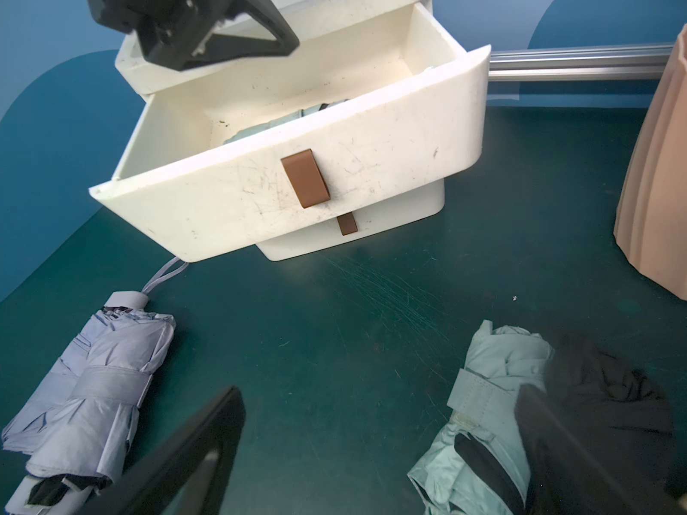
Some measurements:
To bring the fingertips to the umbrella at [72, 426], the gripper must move 295 mm to the left, 184 mm down and 114 mm forward.
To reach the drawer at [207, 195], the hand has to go left.
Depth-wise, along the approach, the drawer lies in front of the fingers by 132 mm.
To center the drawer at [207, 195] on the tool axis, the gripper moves 118 mm to the left and 28 mm up.
